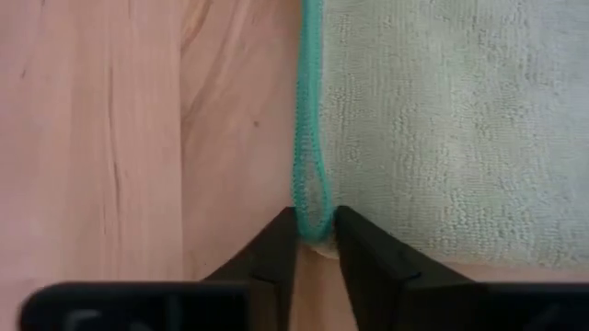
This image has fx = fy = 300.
Input: From this vantage point, how far off is the teal hem at pixel x=312, y=197 (cm)?
Output: 10.4 centimeters.
Input: From this vantage point, how far off is pixel x=193, y=171 (cm)?
Output: 11.0 centimeters.
Input: From this vantage point, how far off is pixel x=202, y=69 (cm)?
Output: 11.6 centimeters.
